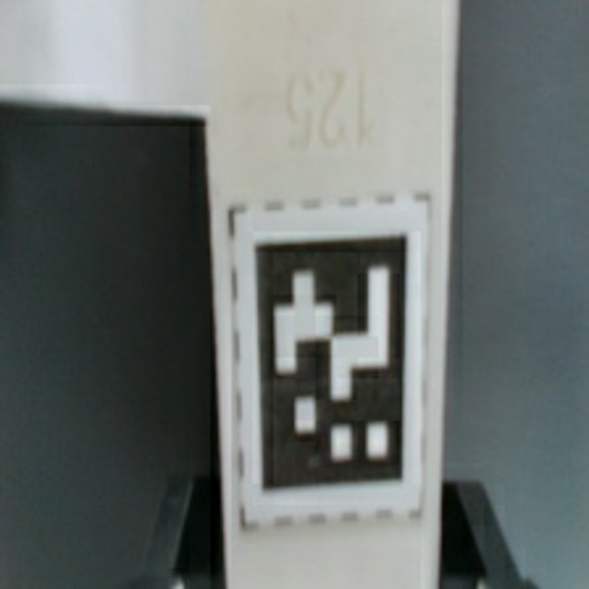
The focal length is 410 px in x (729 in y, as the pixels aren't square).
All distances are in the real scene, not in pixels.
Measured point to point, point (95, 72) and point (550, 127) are 0.099 meters apart.
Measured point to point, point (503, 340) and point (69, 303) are 0.103 meters apart.
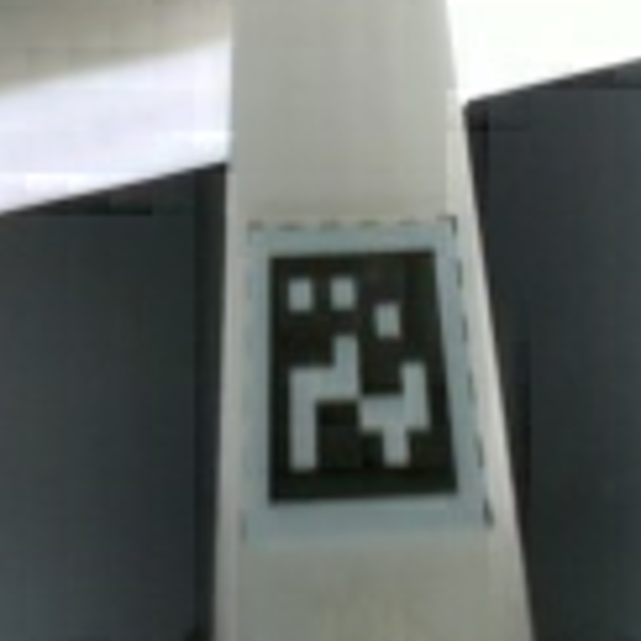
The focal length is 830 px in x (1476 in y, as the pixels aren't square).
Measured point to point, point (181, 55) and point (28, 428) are 0.133 meters apart.
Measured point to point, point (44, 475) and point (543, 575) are 0.195 meters apart.
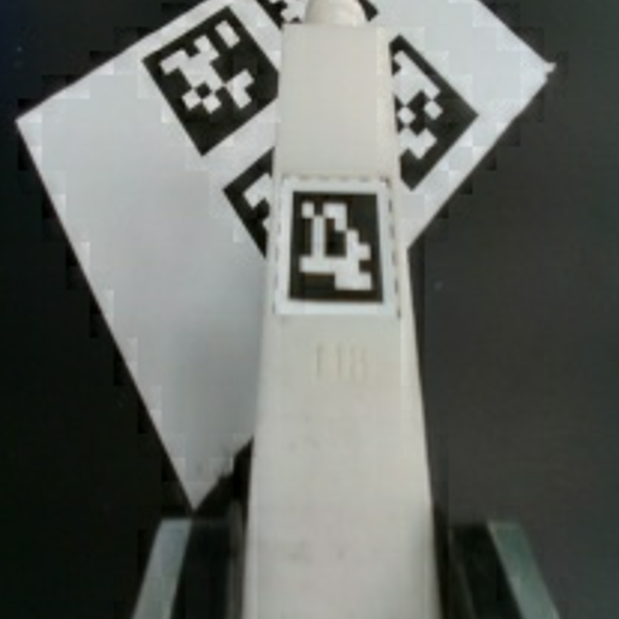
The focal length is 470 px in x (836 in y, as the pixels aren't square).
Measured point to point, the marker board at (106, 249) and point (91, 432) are 0.043 meters apart.
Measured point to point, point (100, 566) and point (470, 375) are 0.118 meters apart.
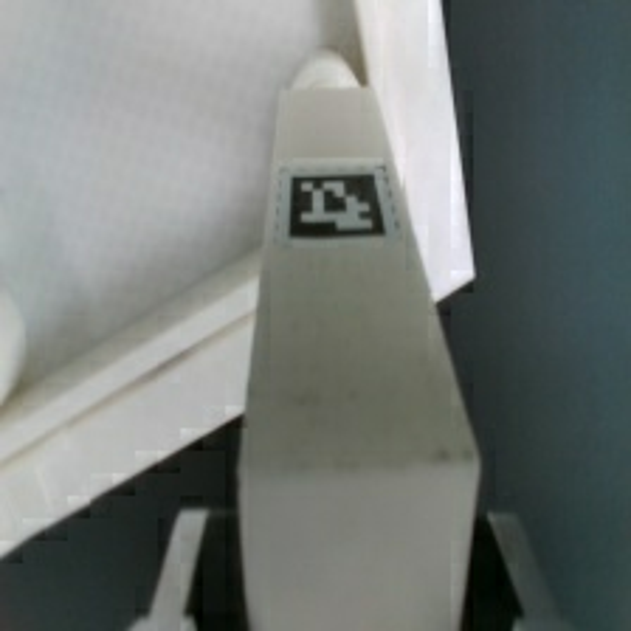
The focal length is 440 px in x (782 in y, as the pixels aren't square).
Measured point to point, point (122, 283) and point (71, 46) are 0.059 meters apart.
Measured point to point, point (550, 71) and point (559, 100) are 0.008 meters apart.
